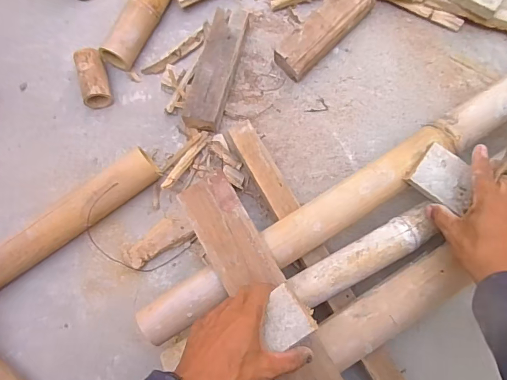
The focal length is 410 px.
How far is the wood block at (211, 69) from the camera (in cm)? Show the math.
Opposite edges: (232, 10), (196, 130)
Physical span ≈ 22.0 cm
Apparent span = √((232 − 196)² + (130 − 10)²) = 125 px
Distance = focal length × physical span ÷ apparent span = 410 × 22.0 ÷ 125 = 72.2 cm
